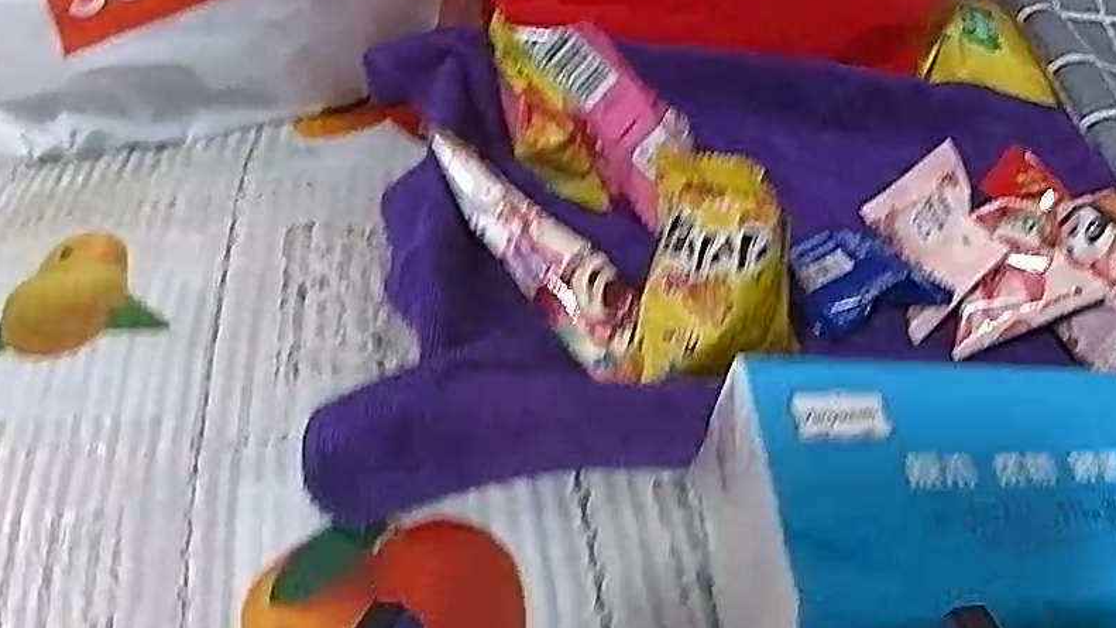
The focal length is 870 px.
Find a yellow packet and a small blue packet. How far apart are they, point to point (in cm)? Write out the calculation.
Yellow packet: pixel (708, 288), depth ≈ 25.8 cm
Small blue packet: pixel (844, 280), depth ≈ 32.4 cm
Offset in the image plane ≈ 5.5 cm
Depth offset = 32.4 - 25.8 = 6.6 cm
Straight-line distance = sqrt(offset in the image plane^2 + depth offset^2) = sqrt(5.5^2 + 6.6^2) = 8.6 cm
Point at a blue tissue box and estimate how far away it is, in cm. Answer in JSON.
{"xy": [960, 527], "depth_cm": 21.4}
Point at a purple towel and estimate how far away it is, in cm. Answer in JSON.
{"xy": [480, 401], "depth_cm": 23.8}
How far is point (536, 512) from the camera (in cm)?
26.1
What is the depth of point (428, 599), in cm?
23.5
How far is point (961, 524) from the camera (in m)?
0.21
